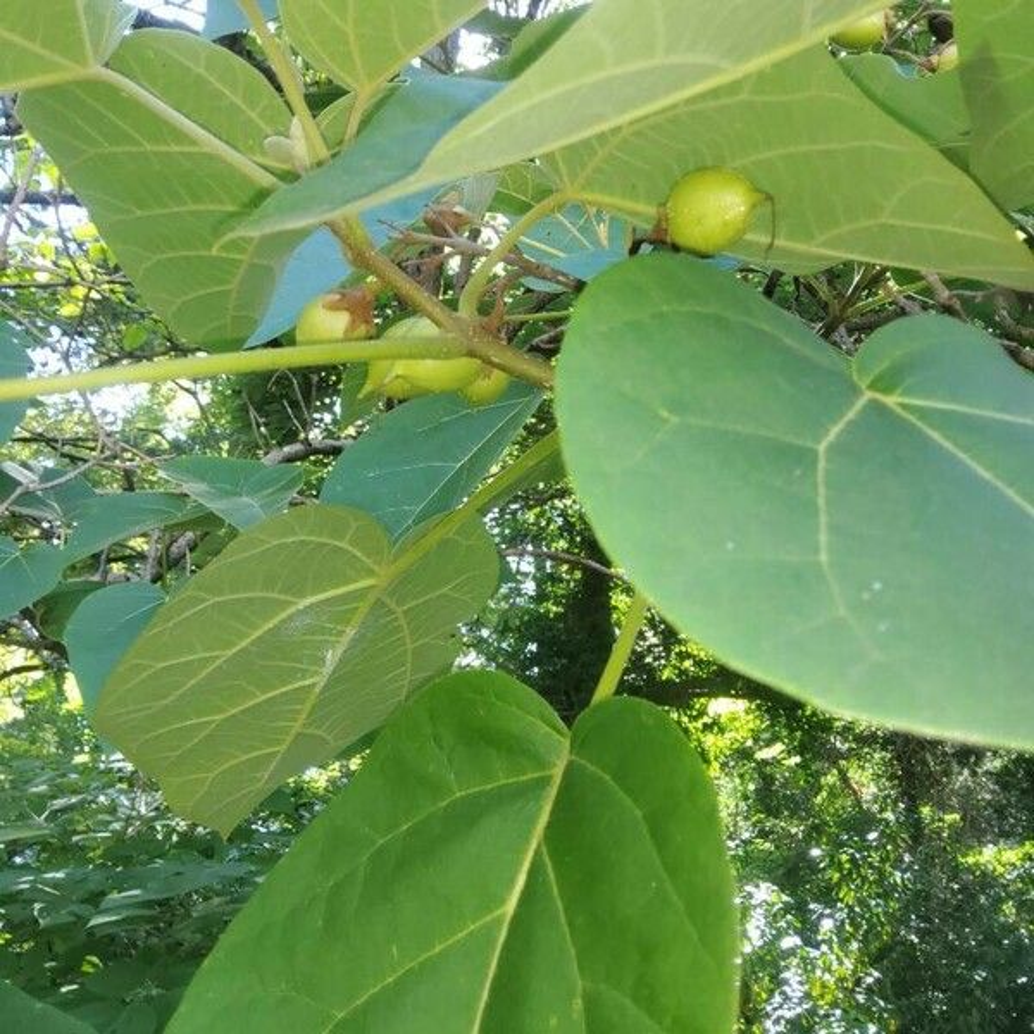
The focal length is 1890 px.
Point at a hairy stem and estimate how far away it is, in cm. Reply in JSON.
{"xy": [504, 250], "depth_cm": 50.8}
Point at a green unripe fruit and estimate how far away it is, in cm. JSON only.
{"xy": [417, 367], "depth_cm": 52.8}
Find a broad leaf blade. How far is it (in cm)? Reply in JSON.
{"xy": [495, 886], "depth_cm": 53.0}
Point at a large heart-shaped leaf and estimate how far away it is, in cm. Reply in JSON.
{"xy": [809, 176], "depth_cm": 51.3}
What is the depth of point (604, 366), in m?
0.398
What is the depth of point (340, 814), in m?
0.559
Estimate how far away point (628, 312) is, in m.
0.413
